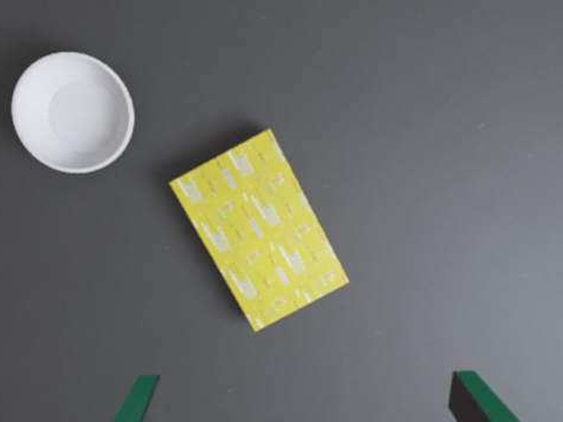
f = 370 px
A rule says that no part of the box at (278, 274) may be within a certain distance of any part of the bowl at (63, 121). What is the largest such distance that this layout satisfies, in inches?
2.0
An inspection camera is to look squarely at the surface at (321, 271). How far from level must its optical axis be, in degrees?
90
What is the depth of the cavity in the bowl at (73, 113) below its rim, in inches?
0.9
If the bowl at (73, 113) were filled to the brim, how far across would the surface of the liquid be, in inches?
3.9
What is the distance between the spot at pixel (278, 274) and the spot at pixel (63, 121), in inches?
10.0
